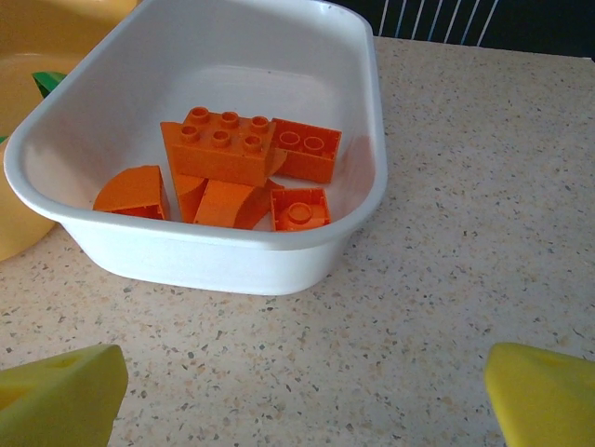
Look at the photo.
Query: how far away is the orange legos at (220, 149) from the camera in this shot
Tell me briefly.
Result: The orange legos at (220, 149) sits 18.1 cm from the camera.
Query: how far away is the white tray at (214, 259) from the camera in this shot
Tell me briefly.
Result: The white tray at (214, 259) sits 14.5 cm from the camera.
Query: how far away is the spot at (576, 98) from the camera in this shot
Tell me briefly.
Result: The spot at (576, 98) sits 34.0 cm from the camera.
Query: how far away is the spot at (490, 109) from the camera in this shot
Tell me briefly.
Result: The spot at (490, 109) sits 31.9 cm from the camera.
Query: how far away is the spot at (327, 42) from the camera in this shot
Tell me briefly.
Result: The spot at (327, 42) sits 28.9 cm from the camera.
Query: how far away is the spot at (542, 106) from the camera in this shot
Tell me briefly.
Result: The spot at (542, 106) sits 32.7 cm from the camera.
